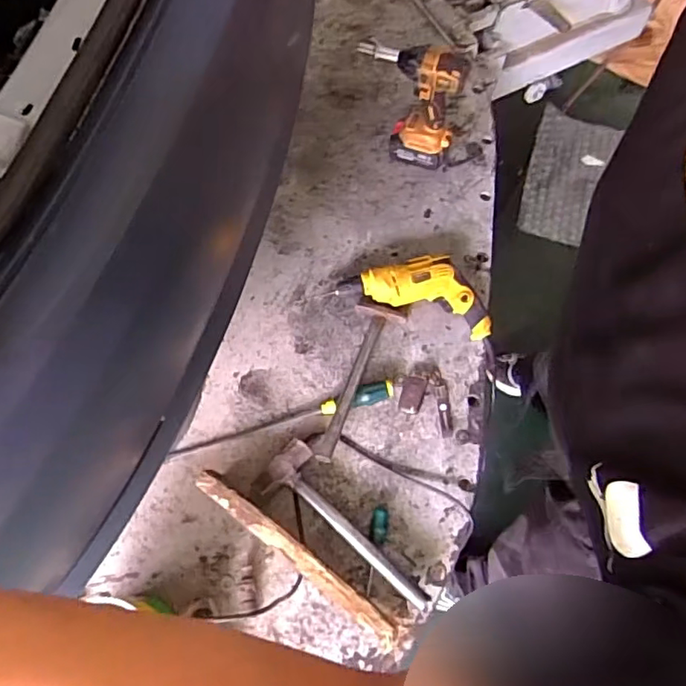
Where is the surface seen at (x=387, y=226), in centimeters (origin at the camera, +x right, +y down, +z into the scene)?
(8.8, -23.2, 114.6)

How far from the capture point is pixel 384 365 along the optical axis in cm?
102.9

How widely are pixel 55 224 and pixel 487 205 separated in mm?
917

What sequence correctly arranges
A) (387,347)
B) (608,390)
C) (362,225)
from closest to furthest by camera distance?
(608,390) < (387,347) < (362,225)

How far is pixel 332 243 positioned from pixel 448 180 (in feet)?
0.923

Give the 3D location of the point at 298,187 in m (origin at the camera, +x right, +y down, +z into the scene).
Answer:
(-0.091, -0.321, 1.183)

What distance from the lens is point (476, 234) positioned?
113.9 cm

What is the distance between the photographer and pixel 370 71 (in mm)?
1298

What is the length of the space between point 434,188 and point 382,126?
195 millimetres

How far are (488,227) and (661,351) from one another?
93.0 cm

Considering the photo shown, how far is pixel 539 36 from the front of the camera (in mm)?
1455

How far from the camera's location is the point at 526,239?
1719 mm

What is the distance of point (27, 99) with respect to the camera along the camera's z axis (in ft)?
1.484

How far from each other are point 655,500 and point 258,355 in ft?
2.781

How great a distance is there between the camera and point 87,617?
0.252m

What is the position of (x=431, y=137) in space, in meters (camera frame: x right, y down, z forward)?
(0.176, -0.407, 1.136)

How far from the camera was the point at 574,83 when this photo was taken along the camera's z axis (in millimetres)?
1938

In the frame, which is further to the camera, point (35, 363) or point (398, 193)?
point (398, 193)

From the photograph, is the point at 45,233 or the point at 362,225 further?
the point at 362,225

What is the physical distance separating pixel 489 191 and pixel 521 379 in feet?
1.784

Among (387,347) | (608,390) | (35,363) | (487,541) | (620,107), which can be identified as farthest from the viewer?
(620,107)

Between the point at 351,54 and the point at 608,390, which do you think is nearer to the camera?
the point at 608,390

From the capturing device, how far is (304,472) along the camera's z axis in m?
0.946
